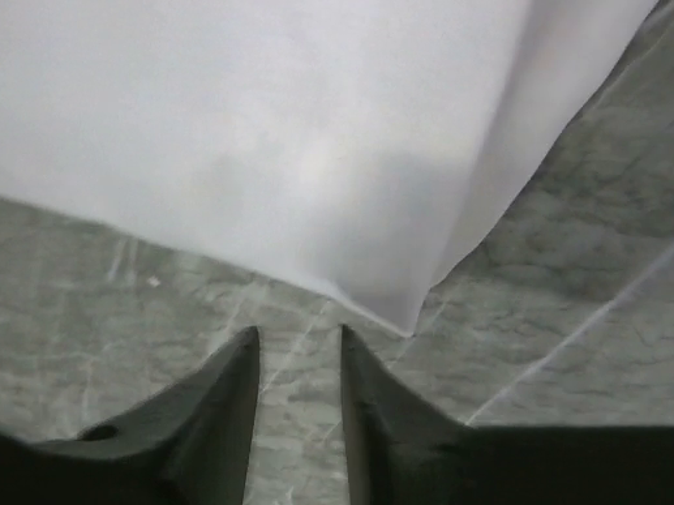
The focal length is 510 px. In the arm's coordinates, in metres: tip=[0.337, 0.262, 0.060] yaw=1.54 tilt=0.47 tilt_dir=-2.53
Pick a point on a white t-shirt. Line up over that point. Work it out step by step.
White t-shirt: at (282, 111)
Going straight down, the gripper lands at: (339, 270)
Error right in the image ~ -0.007 m
Error up in the image ~ 0.062 m
Image right, in the arm's axes = (cos(yaw), sin(yaw)) = (cos(1.54), sin(1.54)) = (0.031, 1.000)
Image up, in the arm's axes = (-sin(yaw), cos(yaw)) = (-1.000, 0.031)
Move = error right * image right + error up * image up = -0.007 * (0.031, 1.000) + 0.062 * (-1.000, 0.031) = (-0.062, -0.005) m
Target = tip + move = (0.337, 0.262) + (-0.062, -0.005) = (0.275, 0.257) m
Distance to move = sqrt((-0.062)**2 + (-0.005)**2) = 0.062 m
Lined up to begin with (within 0.02 m)? 0.062 >= 0.02, so no
